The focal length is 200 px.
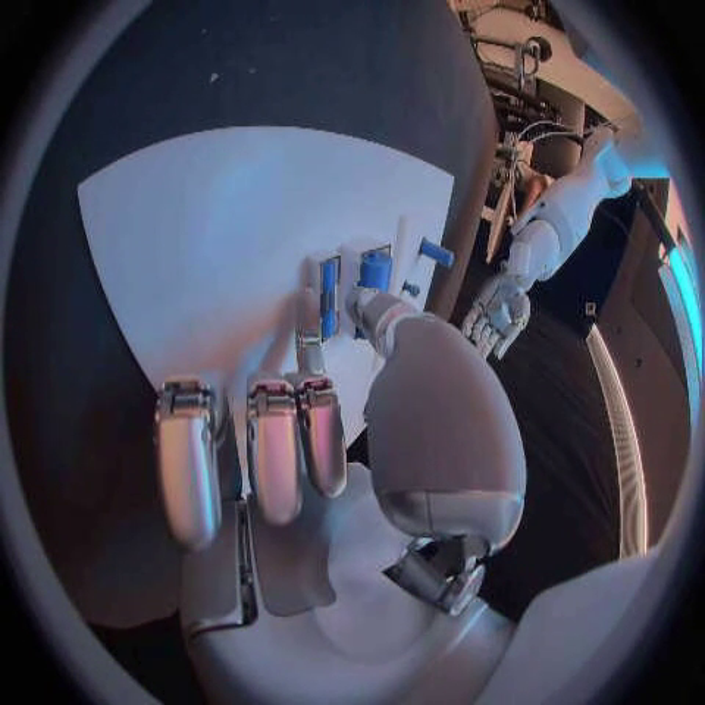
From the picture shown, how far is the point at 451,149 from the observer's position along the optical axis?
0.21m

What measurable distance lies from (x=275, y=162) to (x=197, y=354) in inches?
3.87

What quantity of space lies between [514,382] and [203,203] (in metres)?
1.52

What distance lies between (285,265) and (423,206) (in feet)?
0.63

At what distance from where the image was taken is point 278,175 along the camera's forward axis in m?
0.09

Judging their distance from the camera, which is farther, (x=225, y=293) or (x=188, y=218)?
(x=225, y=293)

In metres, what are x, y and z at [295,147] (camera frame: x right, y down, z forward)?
(-0.030, -0.093, 0.088)

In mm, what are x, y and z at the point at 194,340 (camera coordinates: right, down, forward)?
(-87, -5, 94)

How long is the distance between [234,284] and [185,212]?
0.04 metres

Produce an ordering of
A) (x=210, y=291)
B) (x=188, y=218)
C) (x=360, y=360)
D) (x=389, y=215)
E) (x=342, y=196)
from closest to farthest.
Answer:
(x=188, y=218) → (x=210, y=291) → (x=342, y=196) → (x=389, y=215) → (x=360, y=360)

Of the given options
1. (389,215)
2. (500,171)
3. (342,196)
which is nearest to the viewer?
(342,196)

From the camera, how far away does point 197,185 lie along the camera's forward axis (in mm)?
63

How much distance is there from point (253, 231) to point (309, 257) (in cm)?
4.4

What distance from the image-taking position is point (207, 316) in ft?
0.31

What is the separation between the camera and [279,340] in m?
0.14

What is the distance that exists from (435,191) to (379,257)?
166 mm

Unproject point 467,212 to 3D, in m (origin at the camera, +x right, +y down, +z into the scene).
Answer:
(0.289, -0.269, 0.383)

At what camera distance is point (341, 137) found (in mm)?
103

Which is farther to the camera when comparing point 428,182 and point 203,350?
point 428,182

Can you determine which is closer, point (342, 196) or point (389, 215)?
point (342, 196)

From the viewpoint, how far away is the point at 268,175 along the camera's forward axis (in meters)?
0.09

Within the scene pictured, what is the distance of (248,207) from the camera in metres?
0.09

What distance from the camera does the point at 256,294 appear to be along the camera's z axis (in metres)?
0.11
